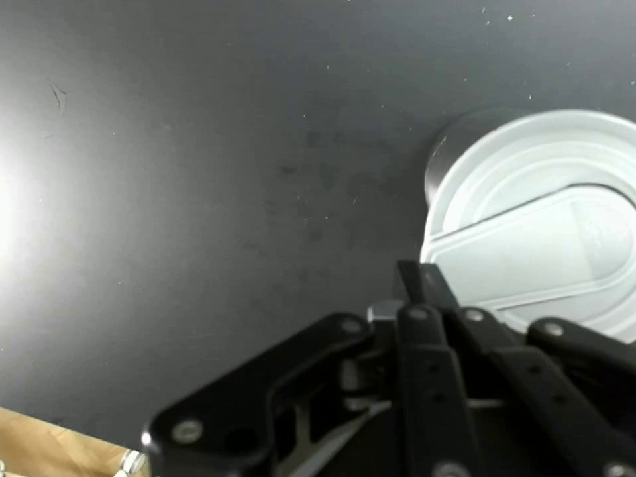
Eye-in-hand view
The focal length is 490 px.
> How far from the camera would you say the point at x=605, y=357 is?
10.7cm
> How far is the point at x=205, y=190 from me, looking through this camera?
44.9cm
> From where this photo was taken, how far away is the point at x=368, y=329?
12.0cm
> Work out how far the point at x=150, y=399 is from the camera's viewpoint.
52.4cm
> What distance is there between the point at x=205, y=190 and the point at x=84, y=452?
139.5cm
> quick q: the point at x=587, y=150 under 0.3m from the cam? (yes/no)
Yes
